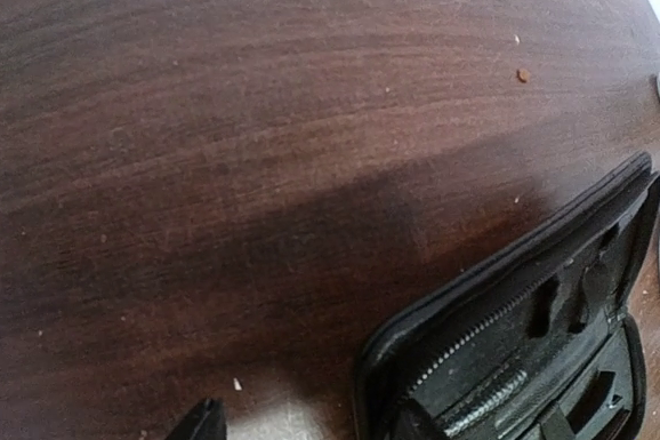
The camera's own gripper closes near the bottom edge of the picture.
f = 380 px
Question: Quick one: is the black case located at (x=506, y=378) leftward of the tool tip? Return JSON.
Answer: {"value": false}

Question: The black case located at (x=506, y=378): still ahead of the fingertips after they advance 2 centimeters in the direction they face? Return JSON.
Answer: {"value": true}

